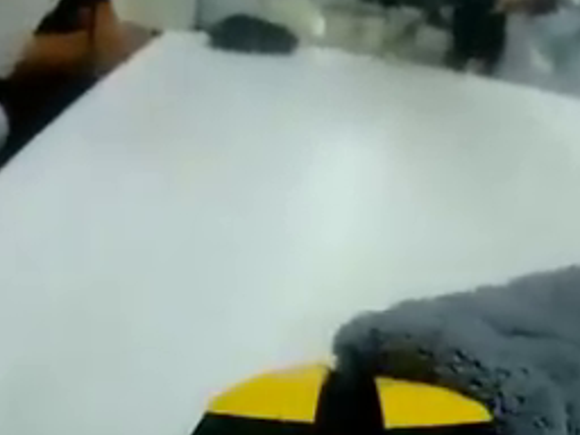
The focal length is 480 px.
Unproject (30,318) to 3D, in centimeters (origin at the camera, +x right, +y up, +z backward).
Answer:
(-9.4, -3.9, -15.4)

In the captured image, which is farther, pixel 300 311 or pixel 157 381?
pixel 300 311

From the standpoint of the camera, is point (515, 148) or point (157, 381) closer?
point (157, 381)

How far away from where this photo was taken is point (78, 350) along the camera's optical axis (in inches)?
5.82

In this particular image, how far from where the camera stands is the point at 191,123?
1.039 ft

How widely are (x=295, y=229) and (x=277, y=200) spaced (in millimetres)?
27

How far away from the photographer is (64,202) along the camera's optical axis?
0.710 feet

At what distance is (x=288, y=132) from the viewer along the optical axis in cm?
32.6

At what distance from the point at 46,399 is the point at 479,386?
12.3 cm

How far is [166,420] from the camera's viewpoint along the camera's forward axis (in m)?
0.133

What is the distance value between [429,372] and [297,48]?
49.8 centimetres

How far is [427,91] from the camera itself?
0.466m

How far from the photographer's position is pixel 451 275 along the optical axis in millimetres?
212

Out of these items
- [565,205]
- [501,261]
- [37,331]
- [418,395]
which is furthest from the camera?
[565,205]

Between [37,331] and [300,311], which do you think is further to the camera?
[300,311]

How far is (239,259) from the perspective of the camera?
20.4 centimetres

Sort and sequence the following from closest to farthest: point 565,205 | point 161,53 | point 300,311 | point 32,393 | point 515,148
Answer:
1. point 32,393
2. point 300,311
3. point 565,205
4. point 515,148
5. point 161,53

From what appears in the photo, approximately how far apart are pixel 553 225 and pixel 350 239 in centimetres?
13.6

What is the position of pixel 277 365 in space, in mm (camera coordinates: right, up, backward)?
(-5, -51, -158)

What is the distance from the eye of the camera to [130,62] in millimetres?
414

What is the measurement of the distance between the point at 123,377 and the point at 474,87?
0.505 metres

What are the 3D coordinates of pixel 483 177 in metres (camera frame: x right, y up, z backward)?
(0.131, 0.025, -0.307)

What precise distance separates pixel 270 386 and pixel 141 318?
3.14 inches
